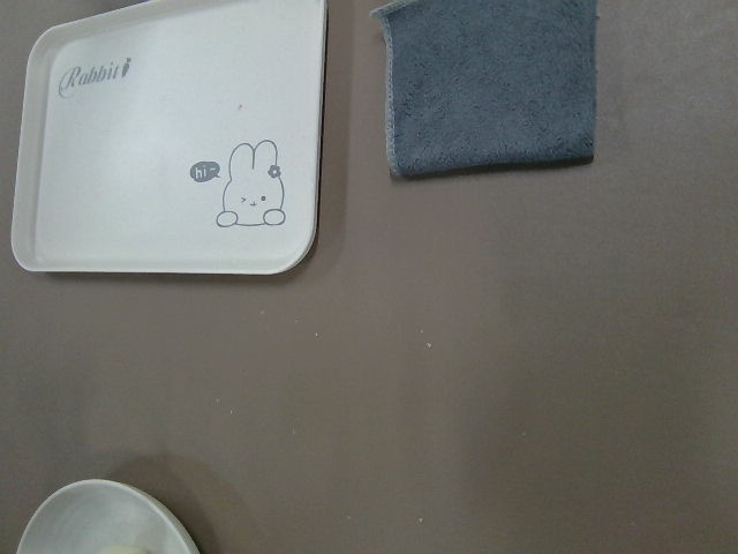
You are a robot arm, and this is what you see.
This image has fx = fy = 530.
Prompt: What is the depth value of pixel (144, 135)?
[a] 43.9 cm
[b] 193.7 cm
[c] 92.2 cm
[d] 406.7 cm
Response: a

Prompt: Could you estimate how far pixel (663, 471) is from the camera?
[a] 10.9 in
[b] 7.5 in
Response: a

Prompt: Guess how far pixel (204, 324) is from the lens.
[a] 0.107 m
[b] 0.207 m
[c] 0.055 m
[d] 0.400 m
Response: d

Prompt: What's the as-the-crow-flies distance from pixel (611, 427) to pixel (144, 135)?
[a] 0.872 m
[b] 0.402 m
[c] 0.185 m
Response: b

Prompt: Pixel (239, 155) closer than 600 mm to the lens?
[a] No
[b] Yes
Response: b

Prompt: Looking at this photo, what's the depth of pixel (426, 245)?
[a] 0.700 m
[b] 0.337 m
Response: b

